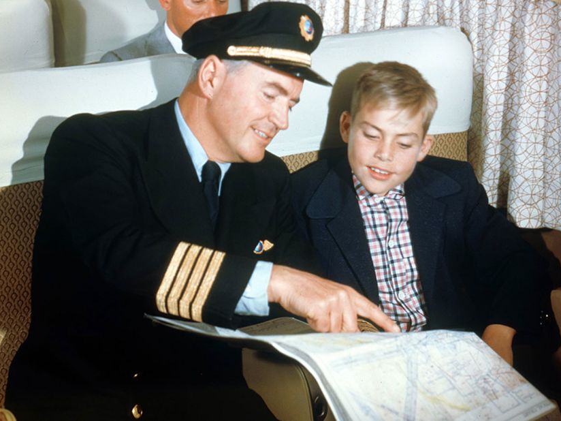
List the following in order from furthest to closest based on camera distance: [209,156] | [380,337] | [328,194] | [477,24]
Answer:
1. [477,24]
2. [328,194]
3. [209,156]
4. [380,337]

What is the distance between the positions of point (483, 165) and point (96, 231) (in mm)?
900

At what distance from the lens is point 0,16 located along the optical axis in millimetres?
1345

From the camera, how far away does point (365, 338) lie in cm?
79

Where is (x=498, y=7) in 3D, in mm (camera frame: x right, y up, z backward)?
(450, 420, -1336)

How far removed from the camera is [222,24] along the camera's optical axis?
947mm

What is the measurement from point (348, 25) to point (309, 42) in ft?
2.19

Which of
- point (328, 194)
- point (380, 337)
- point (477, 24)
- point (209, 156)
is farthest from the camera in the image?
point (477, 24)

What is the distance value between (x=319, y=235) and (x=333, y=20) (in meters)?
0.67

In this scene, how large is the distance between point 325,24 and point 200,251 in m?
0.95

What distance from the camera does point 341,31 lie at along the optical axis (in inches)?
63.5

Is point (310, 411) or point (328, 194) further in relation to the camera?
point (328, 194)

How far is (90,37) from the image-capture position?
181 centimetres

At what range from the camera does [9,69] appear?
4.62 feet

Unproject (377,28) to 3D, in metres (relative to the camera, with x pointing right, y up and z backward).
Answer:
(0.23, 0.44, -1.56)

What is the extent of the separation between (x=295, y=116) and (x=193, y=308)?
52 centimetres

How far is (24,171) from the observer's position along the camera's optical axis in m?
1.04

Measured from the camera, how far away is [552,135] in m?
1.33

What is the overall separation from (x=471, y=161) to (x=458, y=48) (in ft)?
0.96

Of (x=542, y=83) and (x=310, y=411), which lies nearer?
(x=310, y=411)

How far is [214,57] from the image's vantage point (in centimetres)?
94

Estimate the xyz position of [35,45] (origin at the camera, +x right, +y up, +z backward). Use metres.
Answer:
(-0.56, 0.38, -1.50)

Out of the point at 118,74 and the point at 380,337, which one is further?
the point at 118,74
